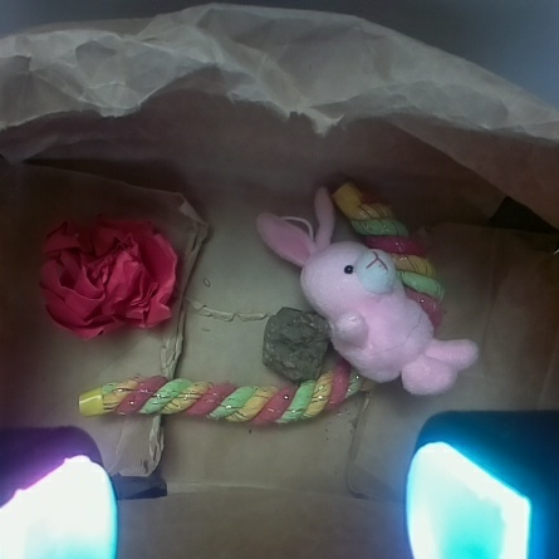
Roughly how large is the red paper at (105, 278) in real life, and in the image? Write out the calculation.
Physical span ≈ 5.6 cm
Opposite edges: (42, 275), (175, 283)
Span in pixels = √((175 - 42)² + (283 - 275)²) = 133 px
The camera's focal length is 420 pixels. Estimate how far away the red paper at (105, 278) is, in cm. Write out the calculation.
Depth = focal length · physical span / span in pixels = 420 · 5.6 / 133 = 17.7 cm
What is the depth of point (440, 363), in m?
0.165
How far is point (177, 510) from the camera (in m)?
0.202
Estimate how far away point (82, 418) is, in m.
0.215
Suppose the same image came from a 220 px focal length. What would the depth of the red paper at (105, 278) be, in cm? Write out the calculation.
Depth = focal length · physical span / span in pixels = 220 · 5.6 / 133 = 9.3 cm
